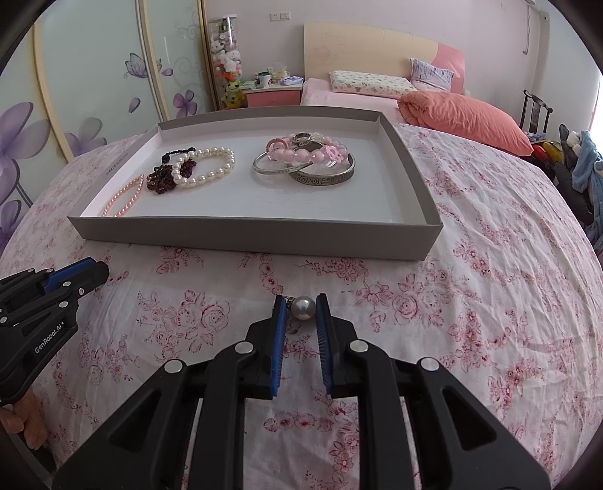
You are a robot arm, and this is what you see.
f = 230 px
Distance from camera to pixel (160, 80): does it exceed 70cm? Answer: Yes
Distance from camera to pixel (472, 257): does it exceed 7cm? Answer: Yes
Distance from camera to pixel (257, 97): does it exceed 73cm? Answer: Yes
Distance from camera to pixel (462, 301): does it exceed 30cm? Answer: No
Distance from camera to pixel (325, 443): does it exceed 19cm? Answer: No
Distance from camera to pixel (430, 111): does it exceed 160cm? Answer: No
